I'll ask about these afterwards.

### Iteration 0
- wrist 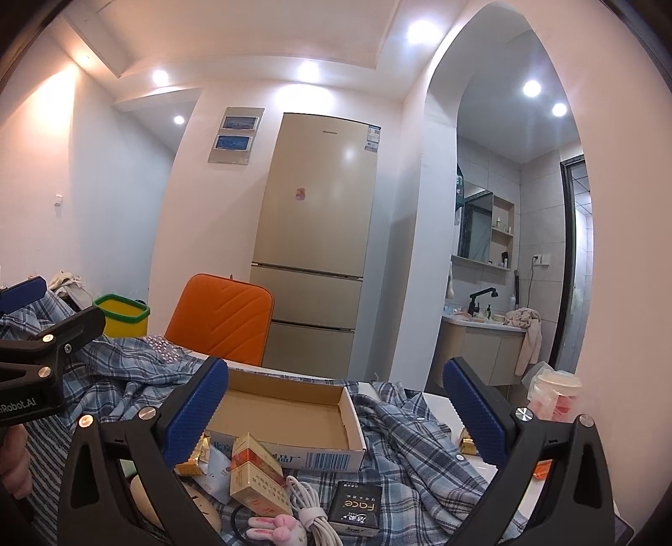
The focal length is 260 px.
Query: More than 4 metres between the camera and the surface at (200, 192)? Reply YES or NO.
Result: NO
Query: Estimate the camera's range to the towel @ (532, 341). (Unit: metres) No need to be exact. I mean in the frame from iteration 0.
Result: about 1.3 metres

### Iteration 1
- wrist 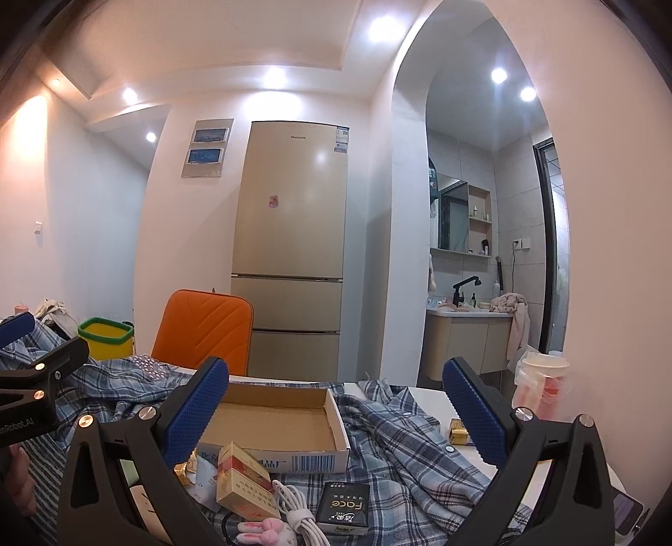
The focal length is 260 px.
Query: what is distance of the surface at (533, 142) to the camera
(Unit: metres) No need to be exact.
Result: about 1.4 metres

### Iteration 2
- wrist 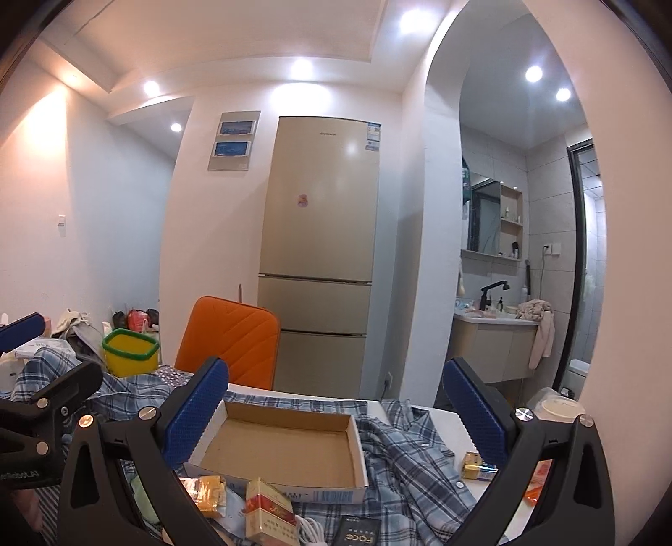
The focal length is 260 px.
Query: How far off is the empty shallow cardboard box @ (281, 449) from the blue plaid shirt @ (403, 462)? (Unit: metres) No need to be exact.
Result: about 0.2 metres
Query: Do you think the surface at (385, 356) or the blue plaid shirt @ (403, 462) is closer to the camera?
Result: the blue plaid shirt @ (403, 462)
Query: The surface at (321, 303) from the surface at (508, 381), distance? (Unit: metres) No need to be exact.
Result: about 1.8 metres

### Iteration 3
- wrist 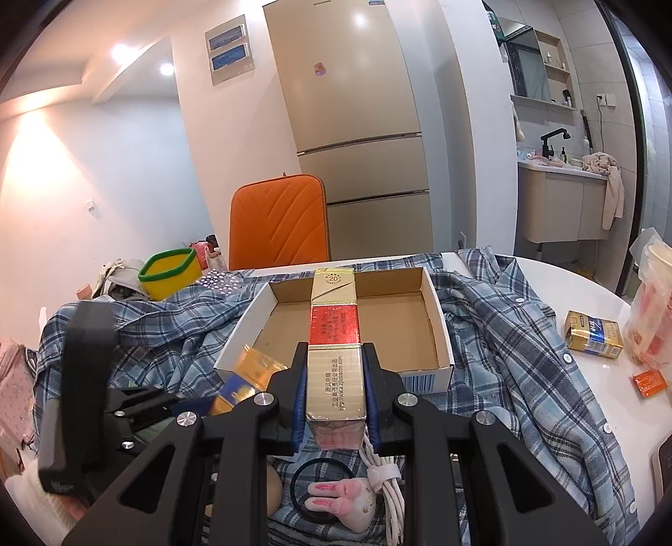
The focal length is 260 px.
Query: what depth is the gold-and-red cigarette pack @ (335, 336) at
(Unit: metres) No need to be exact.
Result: about 0.1 metres
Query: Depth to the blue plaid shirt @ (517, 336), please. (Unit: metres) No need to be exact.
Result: about 0.2 metres
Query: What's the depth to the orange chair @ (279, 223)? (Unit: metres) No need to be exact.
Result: about 0.6 metres
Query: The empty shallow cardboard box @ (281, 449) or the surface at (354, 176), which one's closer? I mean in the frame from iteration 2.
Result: the empty shallow cardboard box @ (281, 449)
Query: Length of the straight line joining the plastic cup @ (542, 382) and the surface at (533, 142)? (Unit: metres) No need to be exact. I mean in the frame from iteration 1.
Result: about 2.1 metres

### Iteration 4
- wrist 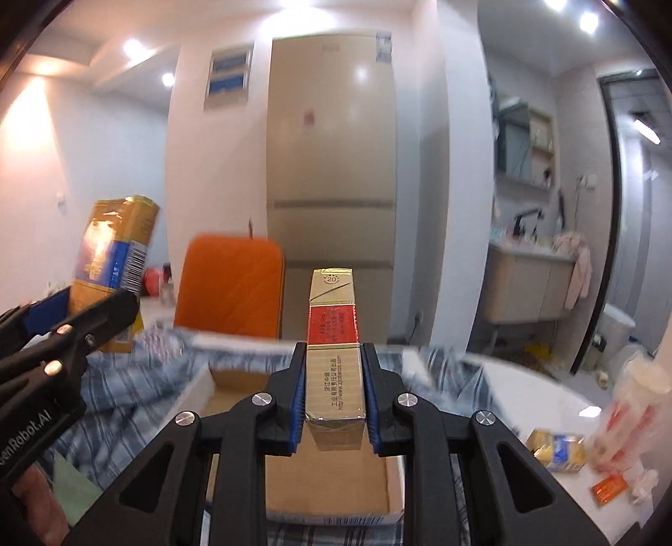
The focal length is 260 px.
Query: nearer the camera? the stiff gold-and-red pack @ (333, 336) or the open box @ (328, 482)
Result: the stiff gold-and-red pack
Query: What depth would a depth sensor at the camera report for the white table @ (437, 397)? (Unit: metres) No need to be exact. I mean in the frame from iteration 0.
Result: about 0.5 metres
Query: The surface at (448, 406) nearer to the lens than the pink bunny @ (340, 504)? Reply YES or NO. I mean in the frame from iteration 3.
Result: NO

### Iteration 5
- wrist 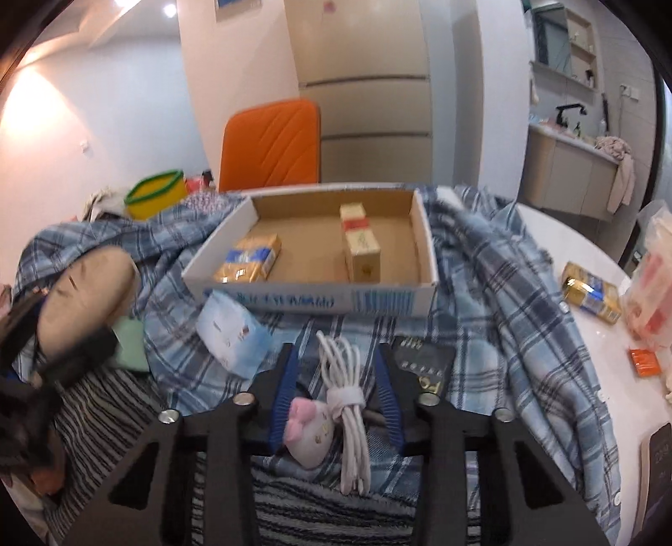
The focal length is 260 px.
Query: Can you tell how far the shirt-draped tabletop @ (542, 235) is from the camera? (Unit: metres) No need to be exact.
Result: about 0.3 metres
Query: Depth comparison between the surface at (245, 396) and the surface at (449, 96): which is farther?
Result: the surface at (449, 96)
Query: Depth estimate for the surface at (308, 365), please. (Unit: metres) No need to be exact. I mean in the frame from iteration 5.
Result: about 0.2 metres
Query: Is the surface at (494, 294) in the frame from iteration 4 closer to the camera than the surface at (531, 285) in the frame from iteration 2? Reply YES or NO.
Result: YES
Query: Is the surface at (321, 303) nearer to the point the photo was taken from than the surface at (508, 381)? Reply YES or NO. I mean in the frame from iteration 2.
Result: YES
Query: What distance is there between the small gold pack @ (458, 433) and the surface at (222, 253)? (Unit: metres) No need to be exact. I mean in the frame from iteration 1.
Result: about 1.6 metres
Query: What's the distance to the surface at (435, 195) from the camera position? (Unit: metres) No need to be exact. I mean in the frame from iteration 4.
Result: about 1.2 metres
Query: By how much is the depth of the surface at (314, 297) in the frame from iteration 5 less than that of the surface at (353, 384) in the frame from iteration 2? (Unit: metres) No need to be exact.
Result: 1.0 metres
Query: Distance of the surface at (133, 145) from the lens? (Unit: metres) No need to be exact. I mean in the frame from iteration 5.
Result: about 1.8 metres
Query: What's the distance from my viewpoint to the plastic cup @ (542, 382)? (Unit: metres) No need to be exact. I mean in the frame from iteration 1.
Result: about 0.3 metres
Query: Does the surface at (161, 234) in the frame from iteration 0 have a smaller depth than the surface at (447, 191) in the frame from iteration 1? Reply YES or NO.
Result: YES
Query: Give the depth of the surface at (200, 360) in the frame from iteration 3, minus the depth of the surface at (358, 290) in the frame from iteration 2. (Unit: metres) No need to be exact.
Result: -0.9 metres
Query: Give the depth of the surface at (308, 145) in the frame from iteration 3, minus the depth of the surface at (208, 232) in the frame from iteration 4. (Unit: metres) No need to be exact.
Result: -0.6 metres
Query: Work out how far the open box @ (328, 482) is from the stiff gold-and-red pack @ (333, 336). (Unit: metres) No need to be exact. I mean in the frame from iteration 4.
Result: about 0.2 metres
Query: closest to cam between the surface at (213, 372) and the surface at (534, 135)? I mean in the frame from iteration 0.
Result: the surface at (213, 372)
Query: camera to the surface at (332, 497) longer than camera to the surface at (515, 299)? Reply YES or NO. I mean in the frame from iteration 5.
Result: NO
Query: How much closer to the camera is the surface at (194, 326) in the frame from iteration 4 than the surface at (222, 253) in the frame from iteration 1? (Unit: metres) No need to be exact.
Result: 1.0 metres
